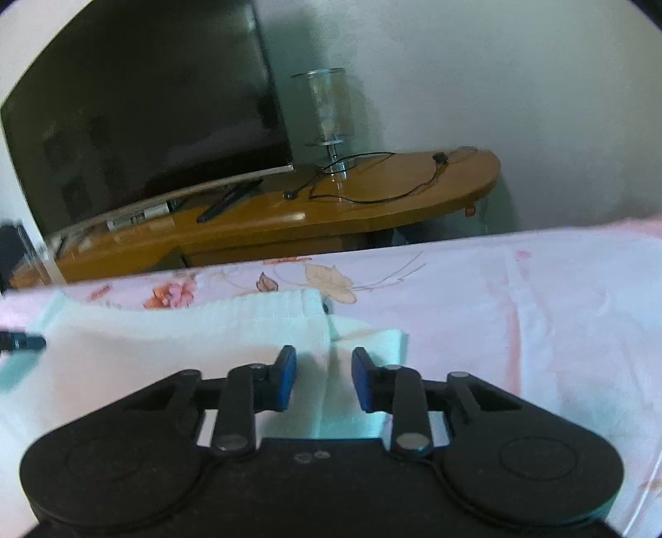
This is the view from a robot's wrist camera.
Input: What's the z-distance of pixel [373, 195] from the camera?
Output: 24 inches
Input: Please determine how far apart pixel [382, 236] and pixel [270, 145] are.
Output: 13 inches
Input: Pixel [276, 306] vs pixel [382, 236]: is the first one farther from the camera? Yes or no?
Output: no
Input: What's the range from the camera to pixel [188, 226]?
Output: 27 inches
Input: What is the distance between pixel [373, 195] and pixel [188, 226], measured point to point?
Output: 17 inches
